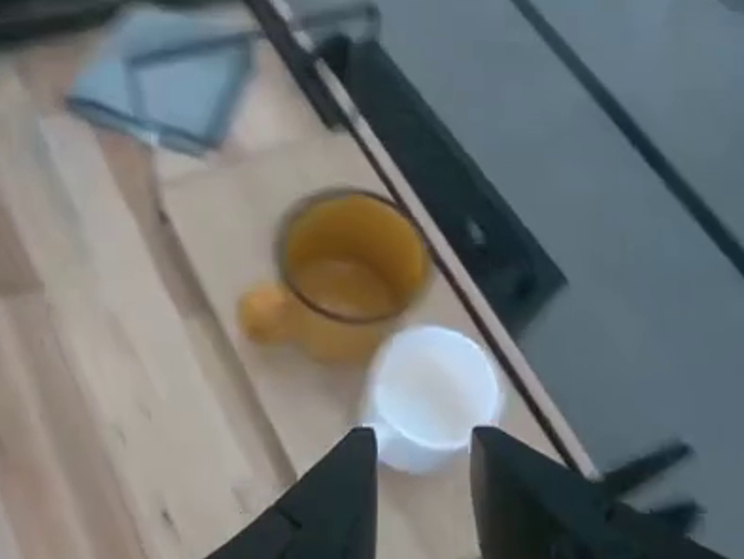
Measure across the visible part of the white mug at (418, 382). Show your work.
Physical size ≈ 8.9 cm
Edge pixels: (388, 338), (463, 450)
Apparent size = sqrt((463 - 388)^2 + (450 - 338)^2) = 135 px
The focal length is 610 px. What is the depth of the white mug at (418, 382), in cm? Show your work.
Depth = focal length * physical size / apparent size = 610 * 8.9 / 135 = 40.2 cm
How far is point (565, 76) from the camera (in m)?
2.167
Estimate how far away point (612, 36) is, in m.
2.319
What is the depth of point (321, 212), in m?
0.463
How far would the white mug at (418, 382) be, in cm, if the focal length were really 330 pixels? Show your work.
Depth = focal length * physical size / apparent size = 330 * 8.9 / 135 = 21.8 cm
